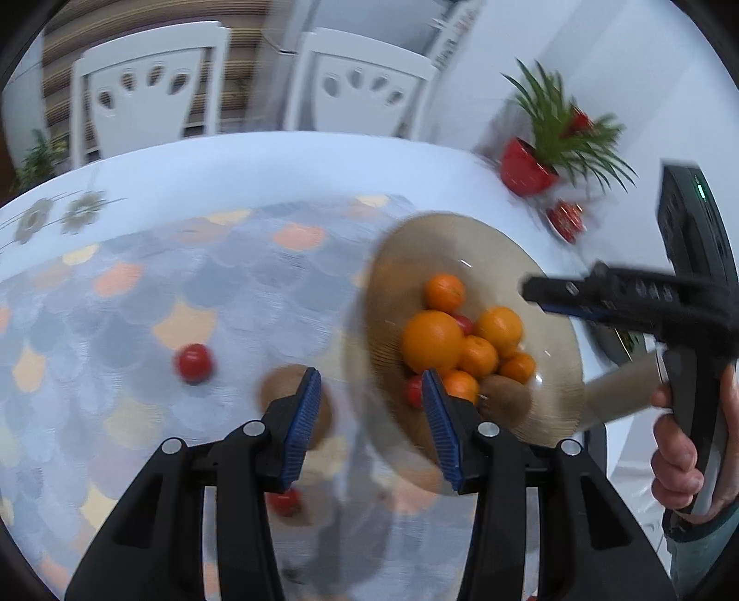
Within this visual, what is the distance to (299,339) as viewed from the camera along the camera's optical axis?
9.25 inches

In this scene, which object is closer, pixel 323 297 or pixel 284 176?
pixel 323 297

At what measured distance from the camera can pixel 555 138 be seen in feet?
1.476

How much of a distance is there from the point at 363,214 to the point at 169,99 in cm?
50.6

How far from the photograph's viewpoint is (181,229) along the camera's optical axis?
0.802ft

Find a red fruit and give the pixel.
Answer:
(194, 364)

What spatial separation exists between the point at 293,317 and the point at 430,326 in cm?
11.7

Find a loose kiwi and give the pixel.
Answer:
[280,381]

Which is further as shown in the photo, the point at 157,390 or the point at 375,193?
the point at 375,193

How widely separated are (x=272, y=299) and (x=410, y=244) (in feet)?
0.457

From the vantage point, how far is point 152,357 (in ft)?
0.577

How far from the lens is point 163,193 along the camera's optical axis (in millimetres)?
261

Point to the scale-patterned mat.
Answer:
(115, 300)

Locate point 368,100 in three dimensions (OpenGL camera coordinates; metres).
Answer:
(-0.003, 0.496, -0.564)

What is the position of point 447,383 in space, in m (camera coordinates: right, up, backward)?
(0.067, -0.067, -0.234)

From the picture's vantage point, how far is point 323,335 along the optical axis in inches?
9.61

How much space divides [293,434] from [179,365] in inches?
5.78

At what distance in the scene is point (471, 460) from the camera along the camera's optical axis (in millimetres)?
66

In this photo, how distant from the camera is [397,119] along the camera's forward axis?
631mm

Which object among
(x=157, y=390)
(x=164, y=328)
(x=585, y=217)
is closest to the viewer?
(x=157, y=390)
